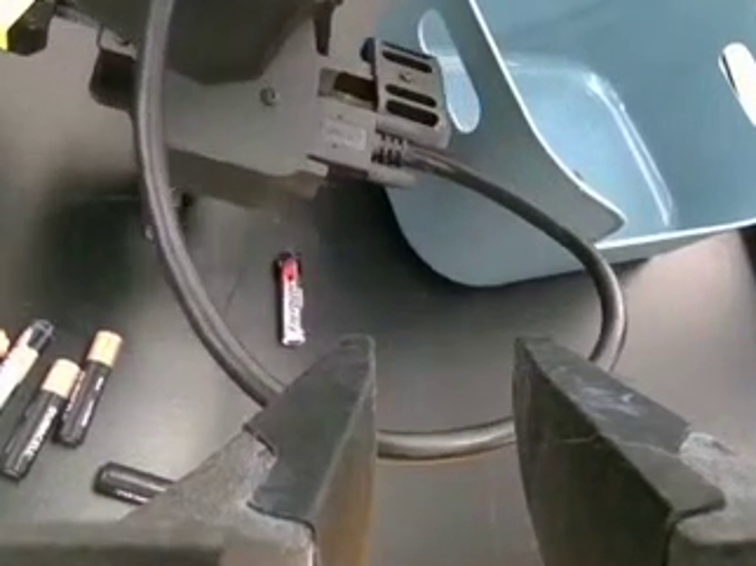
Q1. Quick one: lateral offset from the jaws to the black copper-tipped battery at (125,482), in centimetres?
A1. About 9.7 centimetres left, I think.

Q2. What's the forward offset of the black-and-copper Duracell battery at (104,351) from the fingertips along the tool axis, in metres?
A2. 0.158 metres more.

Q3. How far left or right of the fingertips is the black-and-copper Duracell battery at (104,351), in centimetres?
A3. 11.0 centimetres left or so.

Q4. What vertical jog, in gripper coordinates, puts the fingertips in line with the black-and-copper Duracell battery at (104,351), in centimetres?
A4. You'd move 8.5 centimetres down.

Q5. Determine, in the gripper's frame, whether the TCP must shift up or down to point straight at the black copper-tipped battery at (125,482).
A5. Move down.

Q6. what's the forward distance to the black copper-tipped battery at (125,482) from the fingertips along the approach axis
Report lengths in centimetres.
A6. Around 13.0 centimetres to go.

